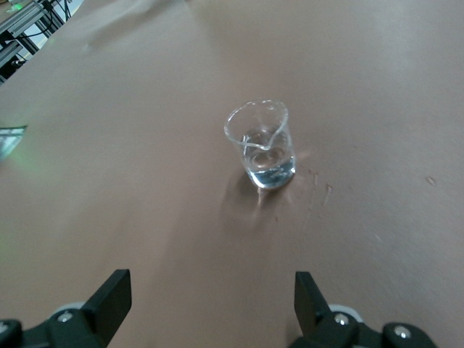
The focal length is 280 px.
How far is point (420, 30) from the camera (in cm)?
29.7
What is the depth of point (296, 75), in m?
0.32
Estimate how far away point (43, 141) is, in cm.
43.0
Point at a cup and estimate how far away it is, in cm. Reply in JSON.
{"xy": [266, 167], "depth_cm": 23.0}
